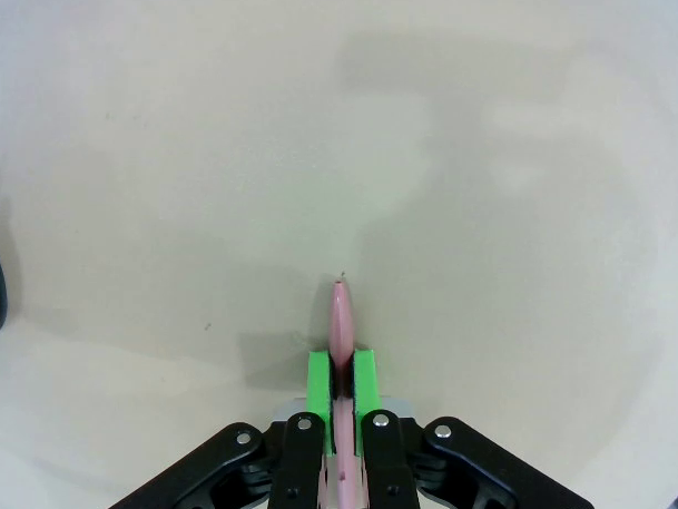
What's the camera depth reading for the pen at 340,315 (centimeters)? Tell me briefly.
It's 14.9 centimeters away.
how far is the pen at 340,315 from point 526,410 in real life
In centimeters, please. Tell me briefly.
About 10.7 centimeters, straight-line.
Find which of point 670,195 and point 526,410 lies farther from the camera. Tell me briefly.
Point 526,410, it's more distant.
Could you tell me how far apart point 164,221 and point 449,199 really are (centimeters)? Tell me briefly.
Around 10.7 centimeters, point to point.
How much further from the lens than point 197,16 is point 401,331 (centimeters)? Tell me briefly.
The gap is 3.8 centimeters.
